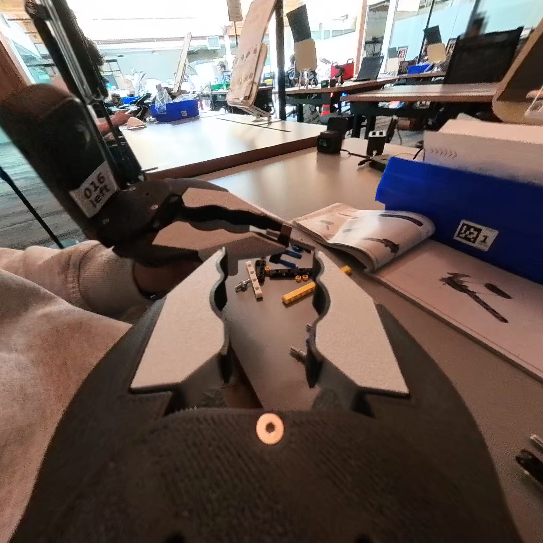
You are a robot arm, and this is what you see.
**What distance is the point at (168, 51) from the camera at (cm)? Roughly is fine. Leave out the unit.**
435

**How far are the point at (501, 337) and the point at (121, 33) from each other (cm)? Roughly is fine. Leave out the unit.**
634

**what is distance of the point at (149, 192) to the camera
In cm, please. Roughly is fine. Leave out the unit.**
20

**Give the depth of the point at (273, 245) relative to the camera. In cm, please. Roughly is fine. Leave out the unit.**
17

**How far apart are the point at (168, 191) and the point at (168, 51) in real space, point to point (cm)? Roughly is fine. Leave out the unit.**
615

